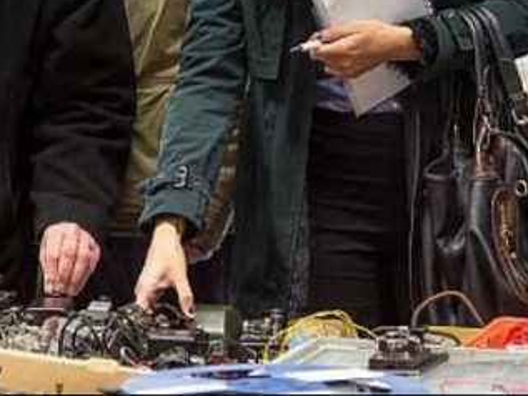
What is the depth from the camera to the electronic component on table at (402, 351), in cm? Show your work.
Edge pixels: (370, 356), (446, 356)
Physical size parallel to the image plane ≈ 8.3 cm
Size in pixels = 446 - 370 = 76 px
Focal length ≈ 2110 px
Distance = focal length * physical size / size in pixels = 2110 * 8.3 / 76 = 230.4 cm
